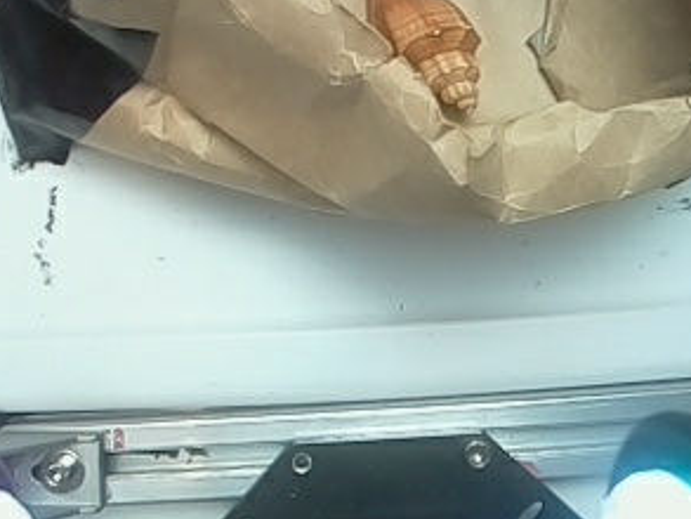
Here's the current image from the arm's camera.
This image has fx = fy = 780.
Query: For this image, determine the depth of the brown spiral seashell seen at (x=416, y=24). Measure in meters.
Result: 0.271 m
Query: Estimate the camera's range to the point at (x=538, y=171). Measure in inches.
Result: 7.5 in
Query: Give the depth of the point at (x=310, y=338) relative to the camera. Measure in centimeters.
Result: 30.5 cm
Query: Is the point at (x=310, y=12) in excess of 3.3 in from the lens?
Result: yes
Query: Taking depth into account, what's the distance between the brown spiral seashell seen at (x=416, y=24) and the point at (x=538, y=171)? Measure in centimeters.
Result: 10.3 cm
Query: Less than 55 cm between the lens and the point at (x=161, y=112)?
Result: yes
